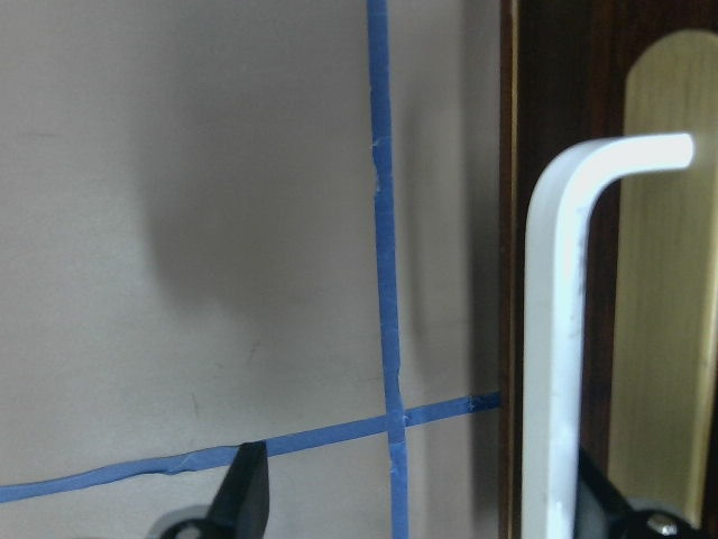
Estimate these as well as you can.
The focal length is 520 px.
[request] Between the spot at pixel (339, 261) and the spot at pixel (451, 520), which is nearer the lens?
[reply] the spot at pixel (339, 261)
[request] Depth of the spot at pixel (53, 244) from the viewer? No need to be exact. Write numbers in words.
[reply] nine inches
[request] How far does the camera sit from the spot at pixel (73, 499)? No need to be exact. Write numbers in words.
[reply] ten inches
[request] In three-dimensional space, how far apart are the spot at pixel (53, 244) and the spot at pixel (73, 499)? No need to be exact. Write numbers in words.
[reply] five inches
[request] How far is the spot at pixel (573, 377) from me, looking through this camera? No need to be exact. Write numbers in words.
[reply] five inches
